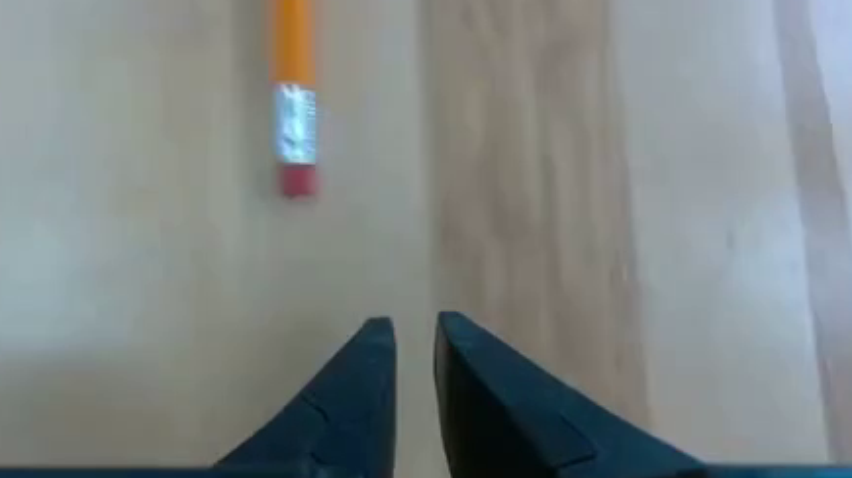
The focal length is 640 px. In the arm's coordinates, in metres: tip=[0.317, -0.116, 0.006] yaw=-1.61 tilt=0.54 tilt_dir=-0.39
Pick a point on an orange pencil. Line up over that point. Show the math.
Orange pencil: at (292, 165)
Where the gripper would land: (388, 341)
Error right in the picture ≈ -0.019 m
Error up in the picture ≈ 0.034 m
Picture right, in the arm's axes = (cos(yaw), sin(yaw)) = (cos(-1.61), sin(-1.61)) = (-0.039, -0.999)
Picture up, in the arm's axes = (-sin(yaw), cos(yaw)) = (0.999, -0.039)
Move = error right × picture right + error up × picture up = -0.019 × (-0.039, -0.999) + 0.034 × (0.999, -0.039) = (0.035, 0.018) m
Target = tip + move = (0.317, -0.116) + (0.035, 0.018) = (0.352, -0.098) m
Distance to move = √(0.035² + 0.018²) = 0.039 m
Lined up before moving (within 0.02 m)? 0.039 ≥ 0.02, so no
